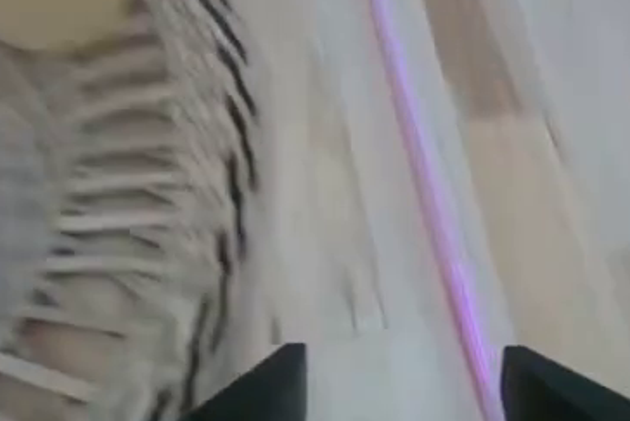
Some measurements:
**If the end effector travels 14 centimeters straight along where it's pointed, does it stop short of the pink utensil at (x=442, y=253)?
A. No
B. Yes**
A. No

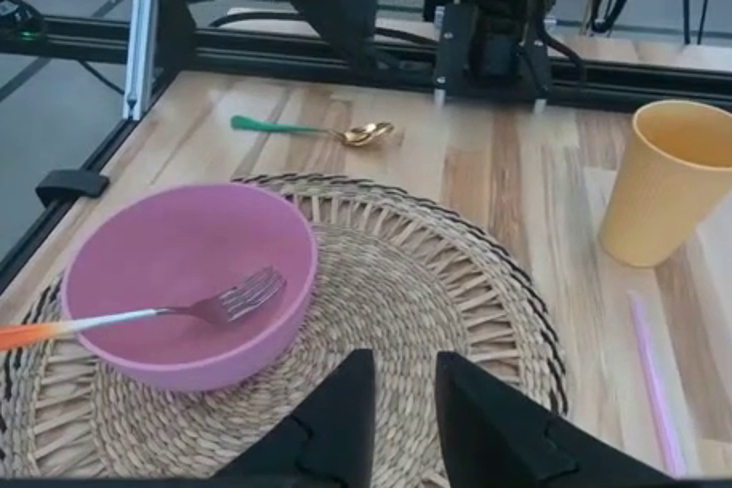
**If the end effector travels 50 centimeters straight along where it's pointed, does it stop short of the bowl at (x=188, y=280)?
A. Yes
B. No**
B. No

